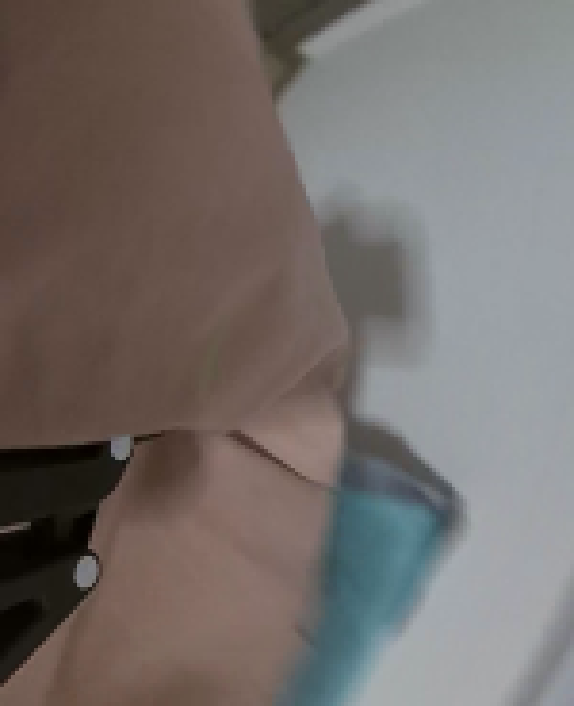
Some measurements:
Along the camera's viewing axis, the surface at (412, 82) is 0.520 m out.
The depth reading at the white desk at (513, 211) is 0.294 m.
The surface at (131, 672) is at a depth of 0.131 m.
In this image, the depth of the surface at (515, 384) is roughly 0.231 m.
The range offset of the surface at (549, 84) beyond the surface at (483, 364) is 0.071 m.
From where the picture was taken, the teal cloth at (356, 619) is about 0.208 m away.
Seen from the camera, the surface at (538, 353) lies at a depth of 0.228 m.
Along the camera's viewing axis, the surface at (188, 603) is 0.150 m out.
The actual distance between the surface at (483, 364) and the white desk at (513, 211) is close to 0.142 m.
